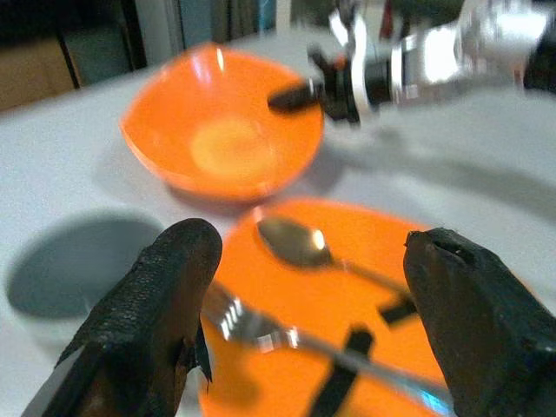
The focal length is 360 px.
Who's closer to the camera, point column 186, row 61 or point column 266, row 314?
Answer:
point column 266, row 314
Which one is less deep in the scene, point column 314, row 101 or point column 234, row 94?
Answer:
point column 314, row 101
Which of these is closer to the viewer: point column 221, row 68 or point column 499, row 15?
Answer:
point column 499, row 15
